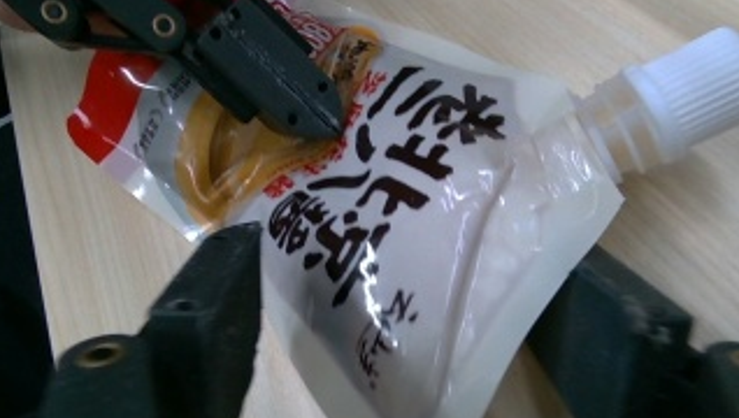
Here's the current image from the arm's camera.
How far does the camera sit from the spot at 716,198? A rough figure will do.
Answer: 11 cm from the camera.
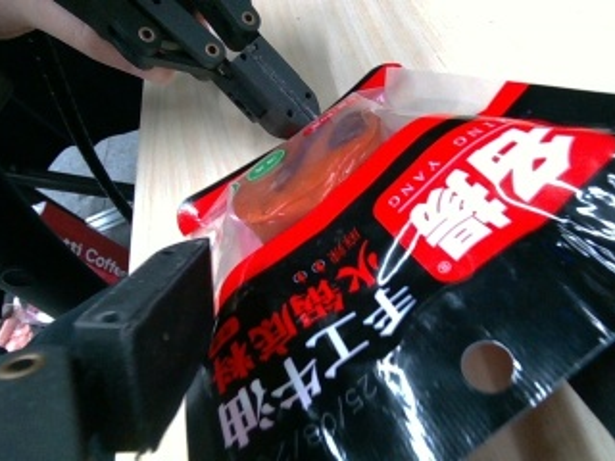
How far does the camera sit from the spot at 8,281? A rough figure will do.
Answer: 34 cm from the camera.
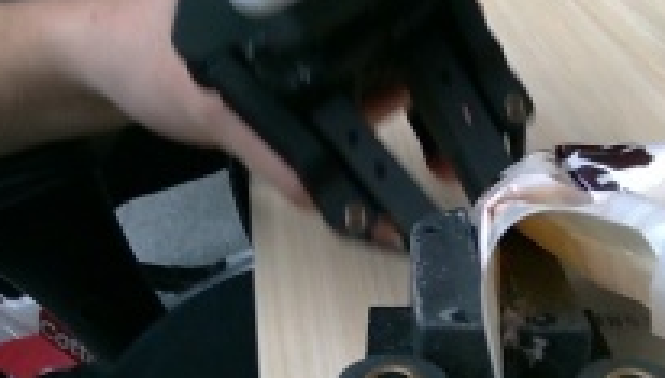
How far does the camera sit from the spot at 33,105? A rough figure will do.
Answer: 30 cm from the camera.
